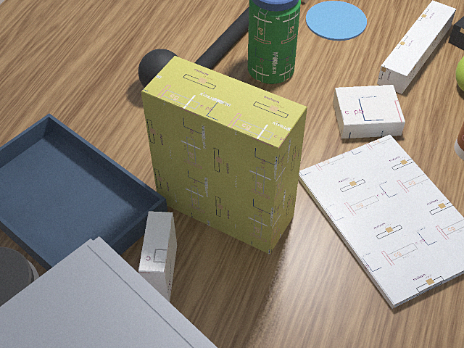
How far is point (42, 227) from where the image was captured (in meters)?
0.80

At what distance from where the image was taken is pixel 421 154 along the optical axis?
34.39 inches

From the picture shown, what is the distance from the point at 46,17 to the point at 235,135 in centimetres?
56.6

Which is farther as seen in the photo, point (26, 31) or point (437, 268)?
point (26, 31)

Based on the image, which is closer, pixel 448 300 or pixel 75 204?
pixel 448 300

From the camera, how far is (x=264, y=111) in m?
0.66

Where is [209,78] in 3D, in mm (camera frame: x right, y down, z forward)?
(-24, -102, 685)

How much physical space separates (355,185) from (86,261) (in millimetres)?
421

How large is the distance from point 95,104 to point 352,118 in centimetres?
36.9

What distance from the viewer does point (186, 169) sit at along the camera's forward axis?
735mm

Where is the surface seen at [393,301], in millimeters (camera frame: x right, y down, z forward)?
(181, 144, 724)

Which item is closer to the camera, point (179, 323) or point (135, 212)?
point (179, 323)

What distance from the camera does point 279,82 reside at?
0.95 meters

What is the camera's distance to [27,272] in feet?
2.05

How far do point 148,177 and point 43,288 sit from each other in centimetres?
36.3

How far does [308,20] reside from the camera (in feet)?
3.44

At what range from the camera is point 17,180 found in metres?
0.84

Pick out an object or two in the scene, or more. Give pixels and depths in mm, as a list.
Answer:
- box (368,112): 884 mm
